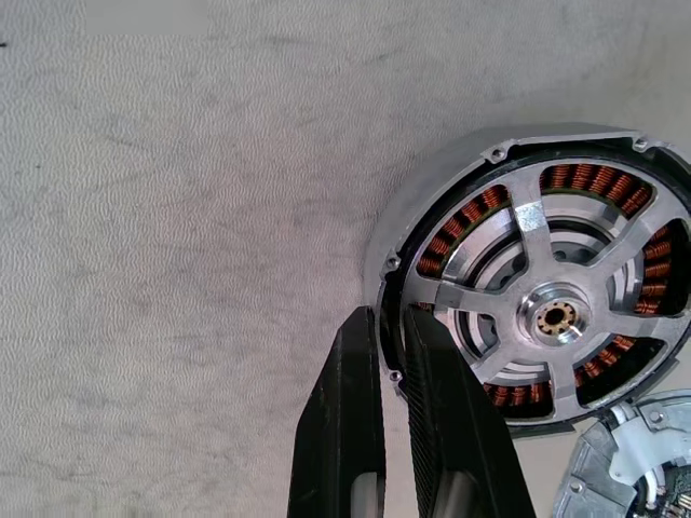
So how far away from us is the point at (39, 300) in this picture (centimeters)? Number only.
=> 11.2
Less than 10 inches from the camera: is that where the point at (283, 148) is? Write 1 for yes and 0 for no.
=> 1
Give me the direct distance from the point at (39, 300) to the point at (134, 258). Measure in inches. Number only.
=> 1.1
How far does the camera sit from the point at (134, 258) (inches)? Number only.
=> 4.6
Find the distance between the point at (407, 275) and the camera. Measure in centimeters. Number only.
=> 9.8
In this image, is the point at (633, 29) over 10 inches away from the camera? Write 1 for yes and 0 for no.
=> 0
